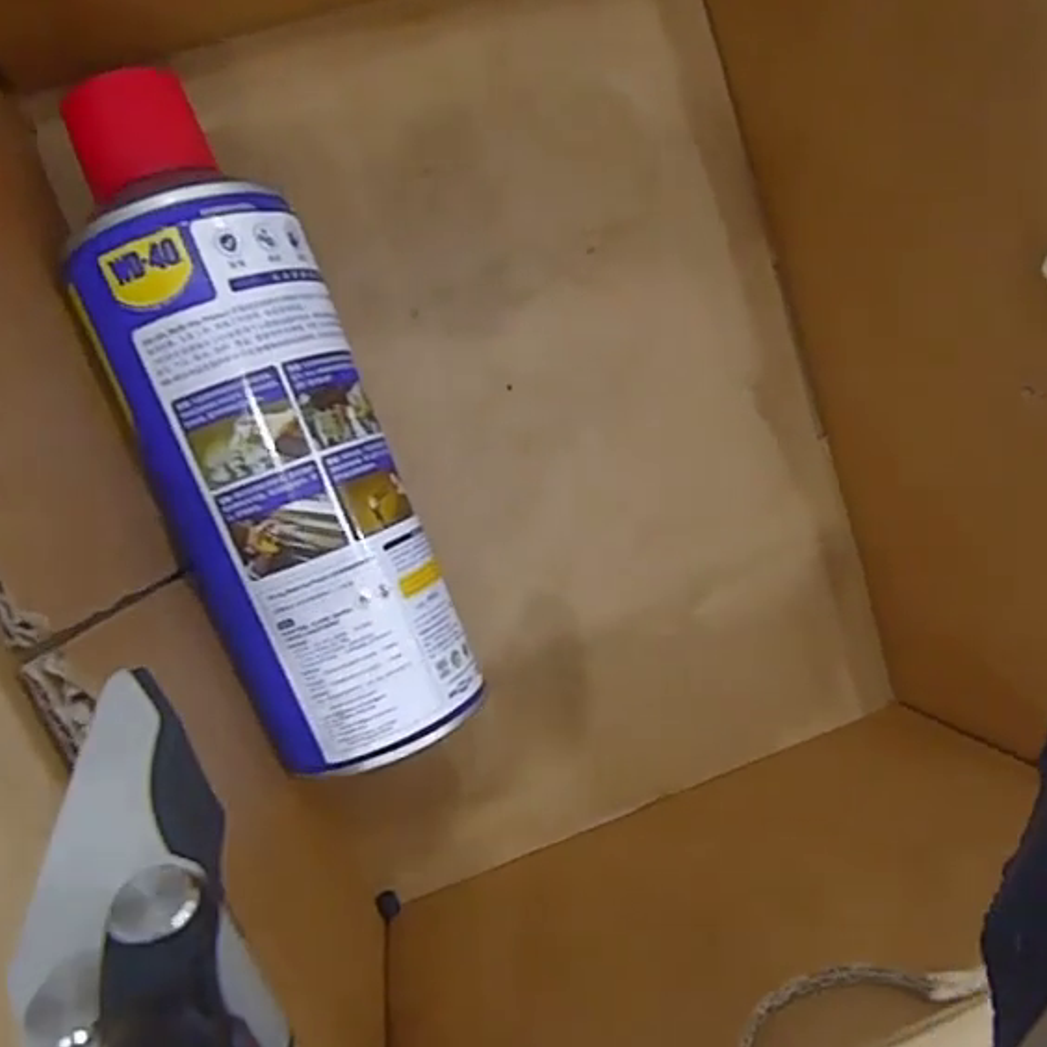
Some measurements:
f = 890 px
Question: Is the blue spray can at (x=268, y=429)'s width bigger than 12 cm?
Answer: no

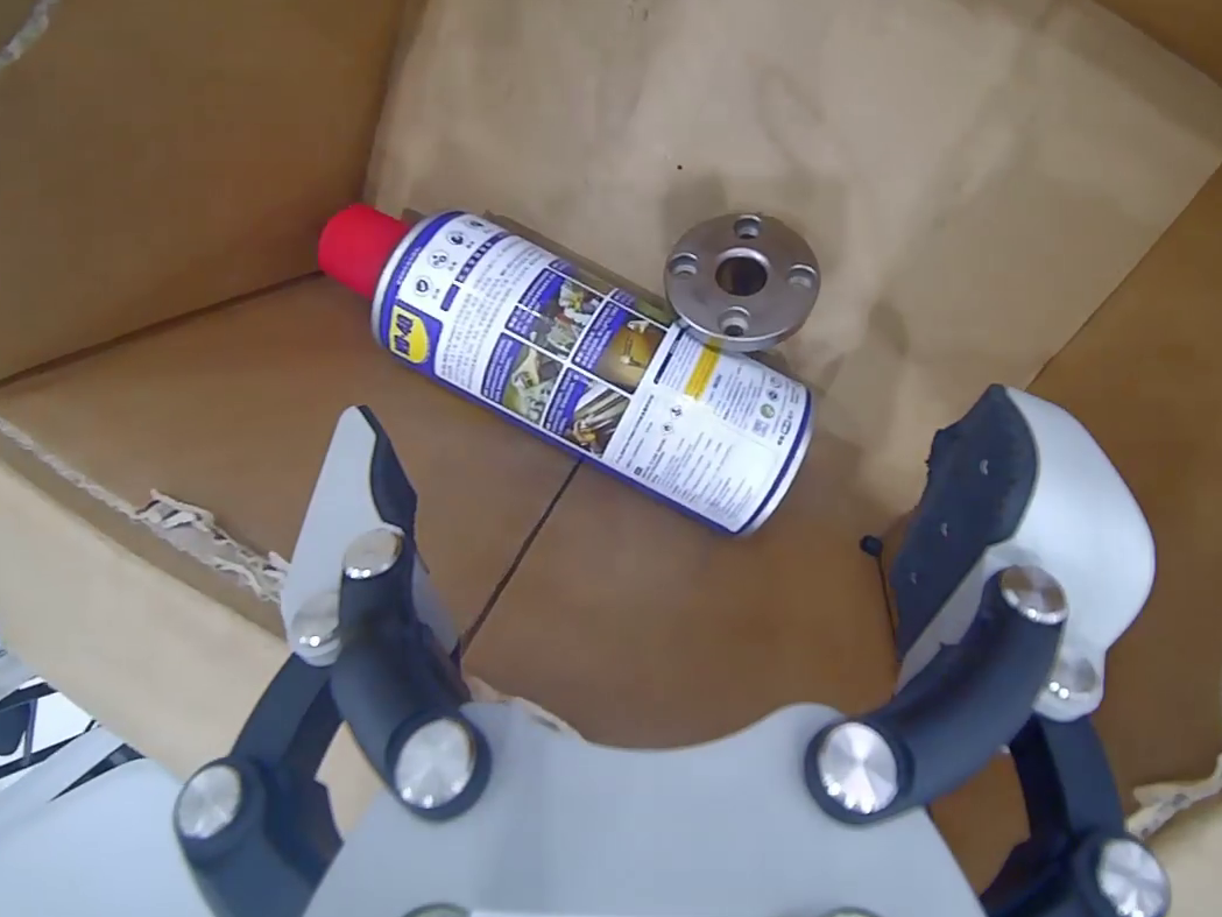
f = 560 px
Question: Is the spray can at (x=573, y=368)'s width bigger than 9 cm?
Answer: no

